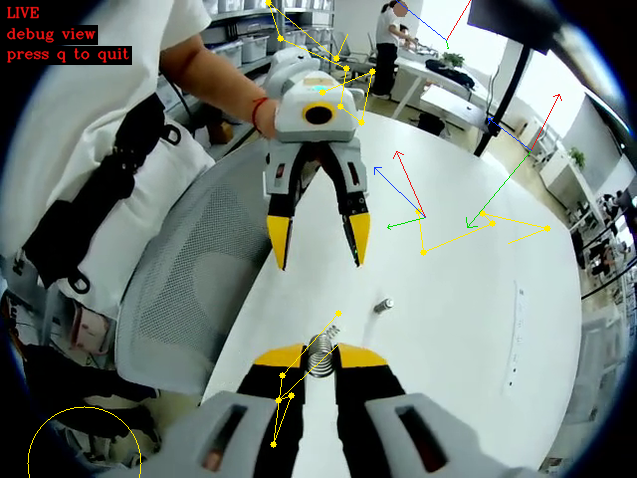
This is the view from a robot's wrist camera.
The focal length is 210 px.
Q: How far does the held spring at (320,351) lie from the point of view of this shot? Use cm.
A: 10.6 cm
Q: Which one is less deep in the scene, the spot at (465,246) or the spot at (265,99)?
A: the spot at (265,99)
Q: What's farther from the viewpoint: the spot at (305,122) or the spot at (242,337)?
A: the spot at (242,337)
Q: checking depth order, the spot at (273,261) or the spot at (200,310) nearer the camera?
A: the spot at (200,310)
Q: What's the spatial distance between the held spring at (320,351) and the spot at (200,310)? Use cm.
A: 27.7 cm
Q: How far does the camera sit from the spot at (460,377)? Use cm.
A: 26.8 cm
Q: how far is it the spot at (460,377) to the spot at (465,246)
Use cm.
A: 28.0 cm
